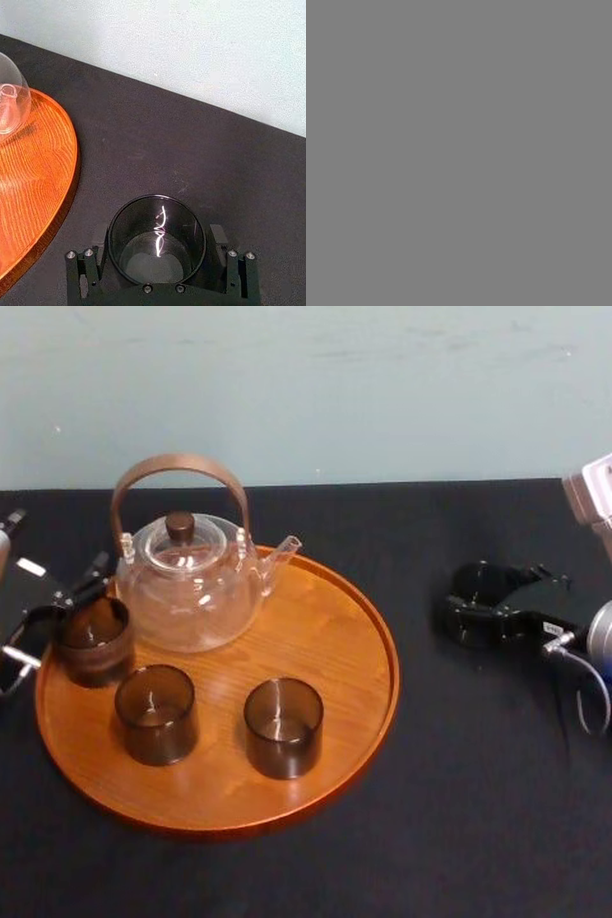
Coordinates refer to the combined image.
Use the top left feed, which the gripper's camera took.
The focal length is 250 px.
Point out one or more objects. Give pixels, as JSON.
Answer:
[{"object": "glass", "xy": [156, 244]}]

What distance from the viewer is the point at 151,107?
1.159 feet

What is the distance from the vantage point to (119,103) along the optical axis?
35.9 cm

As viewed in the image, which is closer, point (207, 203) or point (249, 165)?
point (207, 203)

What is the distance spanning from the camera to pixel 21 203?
0.244 m

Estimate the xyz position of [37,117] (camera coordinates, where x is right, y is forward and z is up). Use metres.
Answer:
(-0.154, 0.332, 0.047)

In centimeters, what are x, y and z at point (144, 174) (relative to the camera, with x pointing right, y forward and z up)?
(-0.9, 27.5, -2.3)

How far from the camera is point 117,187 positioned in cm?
26.4

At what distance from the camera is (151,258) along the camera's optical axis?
0.204 m

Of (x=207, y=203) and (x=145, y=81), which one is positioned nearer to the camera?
(x=207, y=203)

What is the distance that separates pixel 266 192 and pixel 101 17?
1.061 ft

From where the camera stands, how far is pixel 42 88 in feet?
1.259

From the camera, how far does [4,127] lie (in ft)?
0.880

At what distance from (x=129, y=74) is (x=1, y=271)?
31.5 centimetres

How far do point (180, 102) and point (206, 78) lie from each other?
49mm

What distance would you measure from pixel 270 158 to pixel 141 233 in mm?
179

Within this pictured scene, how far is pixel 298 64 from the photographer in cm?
27.2

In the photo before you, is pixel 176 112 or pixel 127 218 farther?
pixel 176 112
